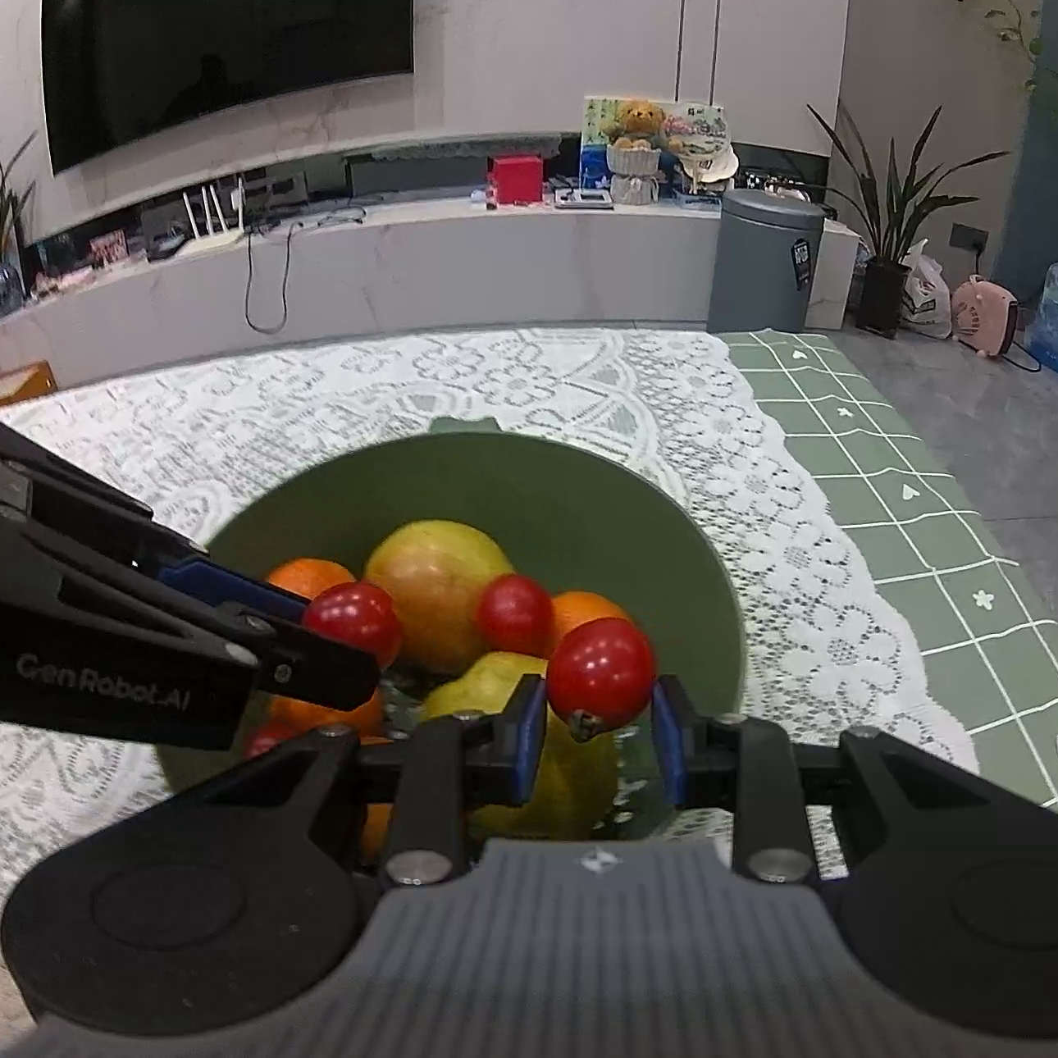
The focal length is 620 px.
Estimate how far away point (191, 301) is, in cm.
130.2
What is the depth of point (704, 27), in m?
1.209
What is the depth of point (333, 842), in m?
0.067
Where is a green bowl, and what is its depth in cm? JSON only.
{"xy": [580, 522], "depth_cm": 25.2}
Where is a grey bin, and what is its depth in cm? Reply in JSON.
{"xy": [767, 248], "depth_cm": 122.4}
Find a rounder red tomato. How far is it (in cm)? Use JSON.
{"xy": [603, 667], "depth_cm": 14.2}
